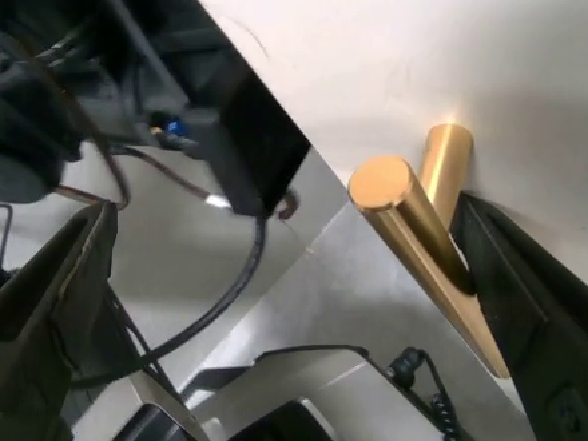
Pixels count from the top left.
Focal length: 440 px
**Question:** what is distance of the spot at (281, 420) to the camera
No need to be exact. Say it as you would aloud.
**Answer:** Seven hundred twenty-five millimetres.

**Question:** Estimate the distance between the camera and the spot at (225, 374). No need to be exact. Say it as you would aloud.
**Answer:** Eight hundred thirteen millimetres.

**Question:** Can you measure the spot at (225, 374) to the spot at (127, 433)? No need to be exact. Say it as you would aloud.
**Answer:** Three hundred thirty millimetres.

**Question:** Depth of the spot at (127, 433) from the viewer? No need to be exact. Say it as you would aloud.
**Answer:** Four hundred ninety-one millimetres.

**Question:** Report the point-to-point distance between the spot at (149, 413) and the spot at (281, 420). No need to be exact. Say it as you would aloud.
**Answer:** Two hundred eighty-five millimetres.

**Question:** What depth does the camera see the spot at (132, 405) at? No need to be exact. Say it as you would aloud.
**Answer:** Four hundred ninety-seven millimetres.

**Question:** Depth to the spot at (332, 388), please. No need to be exact. Say it as you would aloud.
**Answer:** Seven hundred sixteen millimetres.

**Question:** Find the depth of the spot at (190, 308). No need to be exact. Say it as you would aloud.
**Answer:** One thousand eighteen millimetres.

